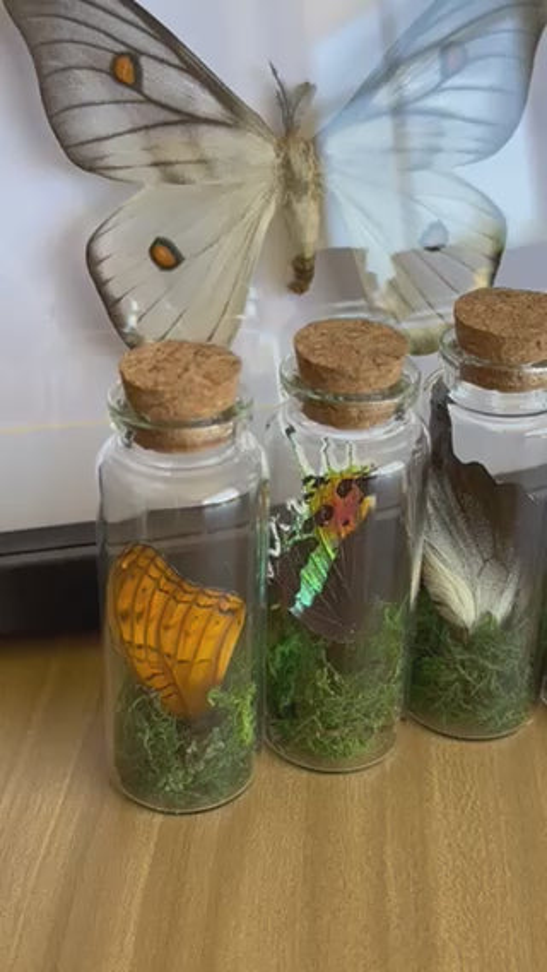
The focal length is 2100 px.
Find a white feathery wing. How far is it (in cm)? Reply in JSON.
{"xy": [465, 560], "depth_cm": 43.0}
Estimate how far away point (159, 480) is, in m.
0.408
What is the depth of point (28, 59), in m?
0.405
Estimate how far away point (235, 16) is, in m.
0.412
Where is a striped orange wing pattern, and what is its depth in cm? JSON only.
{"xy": [171, 628], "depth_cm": 40.4}
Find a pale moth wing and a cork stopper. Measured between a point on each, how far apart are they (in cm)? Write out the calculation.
Pale moth wing: pixel (187, 259), depth ≈ 42.9 cm
Cork stopper: pixel (180, 392), depth ≈ 38.0 cm
Difference in the image plane ≈ 2.9 cm
Depth difference = 42.9 - 38.0 = 4.9 cm
Straight-line distance = √(difference in the image plane² + depth difference²) = √(2.9² + 4.9²) = 5.7 cm
